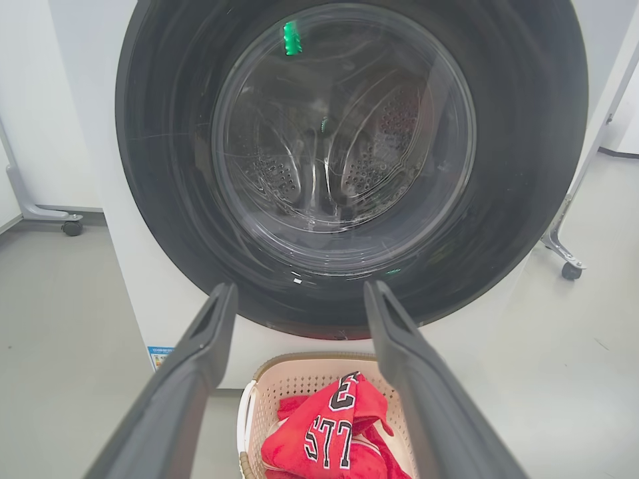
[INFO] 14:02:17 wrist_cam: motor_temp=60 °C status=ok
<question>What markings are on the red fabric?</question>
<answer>It has dark characters with white outlines printed on it.</answer>
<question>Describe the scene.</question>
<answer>A gripper with two grey fingers faces the round, dark-rimmed door of a white front-loading washing machine. Below it, a light-coloured basket holds red fabric with dark lettering. The floor is pale grey, and wheeled stand legs are visible on both sides.</answer>
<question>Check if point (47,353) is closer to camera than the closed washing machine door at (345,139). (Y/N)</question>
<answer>N</answer>
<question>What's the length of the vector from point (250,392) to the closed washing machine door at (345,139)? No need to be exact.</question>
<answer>36cm</answer>
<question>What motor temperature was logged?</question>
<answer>60 °C</answer>
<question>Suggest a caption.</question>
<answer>A robot gripper in front of a washing machine, with red clothing in a basket below.</answer>
